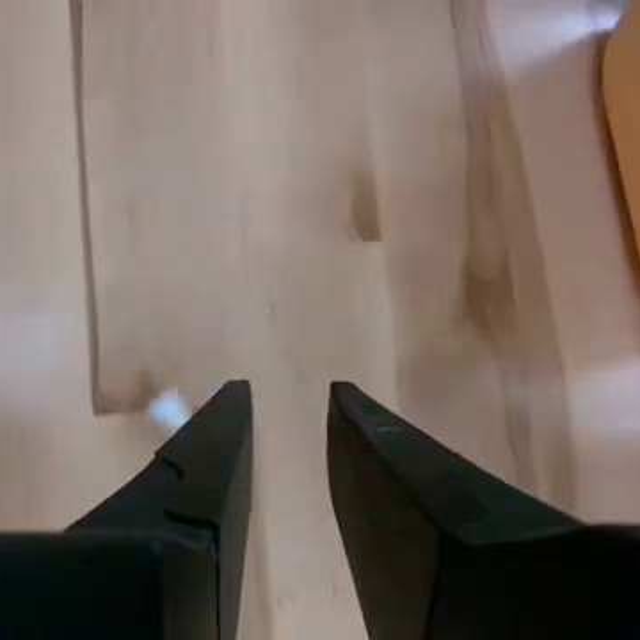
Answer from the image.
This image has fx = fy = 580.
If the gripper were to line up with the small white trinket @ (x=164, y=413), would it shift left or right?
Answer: left
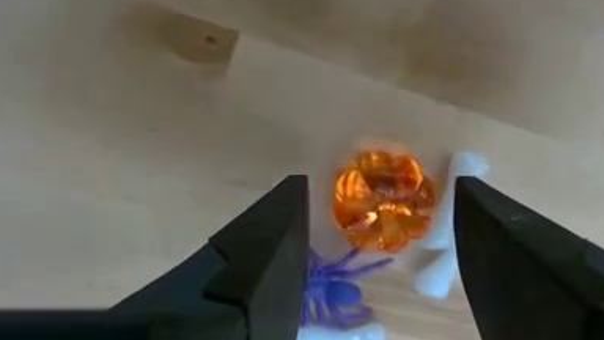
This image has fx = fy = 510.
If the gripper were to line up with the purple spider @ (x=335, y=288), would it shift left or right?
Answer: left
